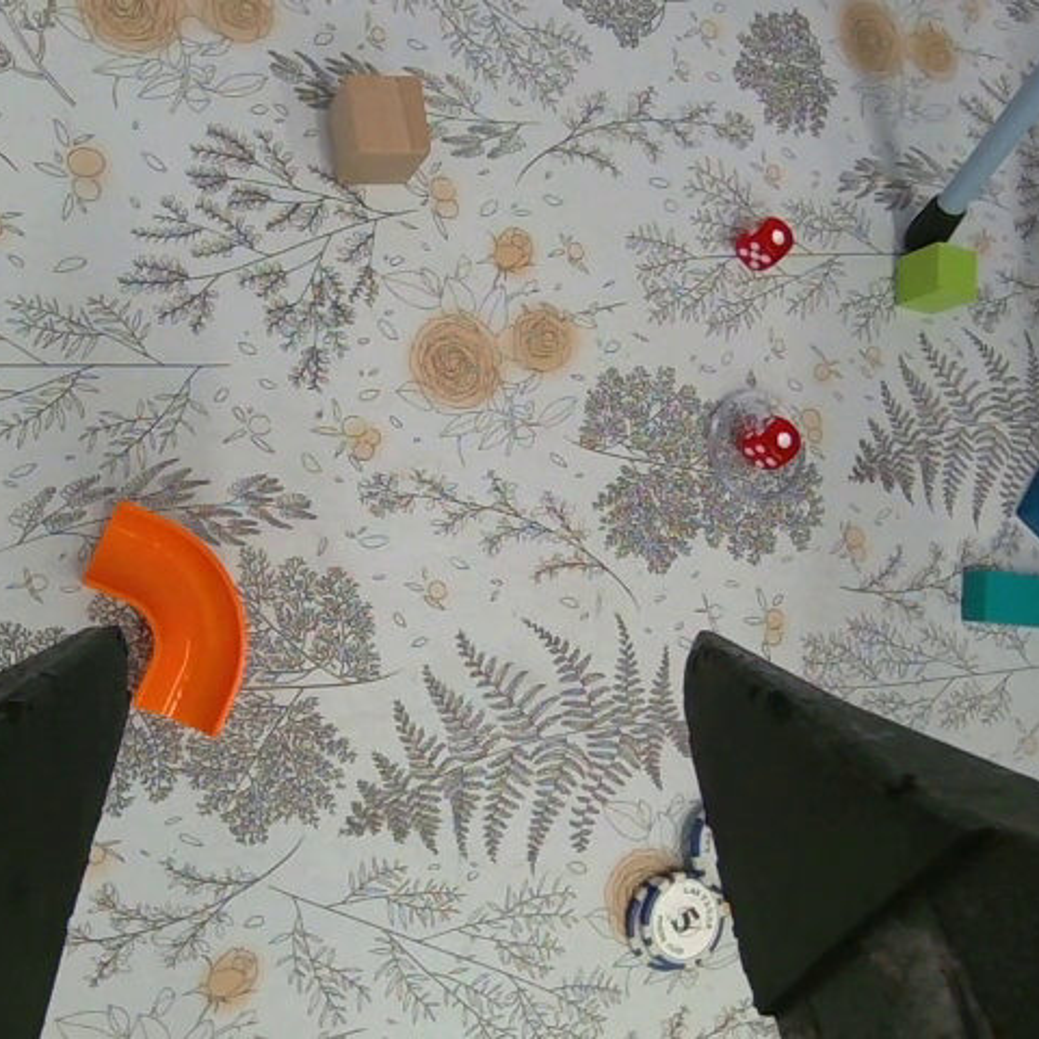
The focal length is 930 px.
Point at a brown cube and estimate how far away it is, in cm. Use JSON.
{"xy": [377, 109], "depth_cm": 34.4}
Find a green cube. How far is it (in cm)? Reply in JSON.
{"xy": [938, 271], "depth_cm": 43.6}
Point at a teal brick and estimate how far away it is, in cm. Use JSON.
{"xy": [1029, 600], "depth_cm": 45.9}
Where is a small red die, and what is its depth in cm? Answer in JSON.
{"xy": [767, 243], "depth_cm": 41.4}
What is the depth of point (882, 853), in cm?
8.5
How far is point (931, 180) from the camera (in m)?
0.470
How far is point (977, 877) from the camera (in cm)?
7.1
